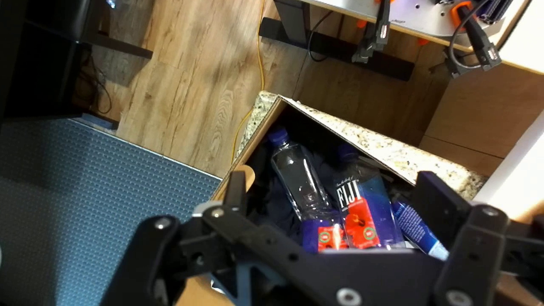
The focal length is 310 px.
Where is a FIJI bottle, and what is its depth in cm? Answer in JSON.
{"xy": [361, 203], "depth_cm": 43.1}
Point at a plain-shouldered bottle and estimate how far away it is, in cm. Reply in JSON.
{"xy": [300, 179], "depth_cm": 50.5}
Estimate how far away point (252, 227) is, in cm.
10.2
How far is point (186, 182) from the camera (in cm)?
158.6
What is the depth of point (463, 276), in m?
0.077
